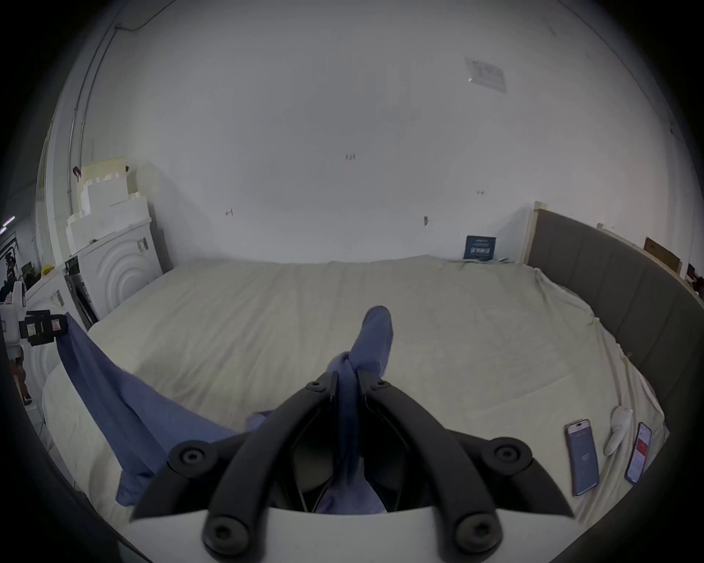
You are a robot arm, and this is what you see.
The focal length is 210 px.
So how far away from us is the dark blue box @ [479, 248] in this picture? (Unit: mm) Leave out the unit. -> 932
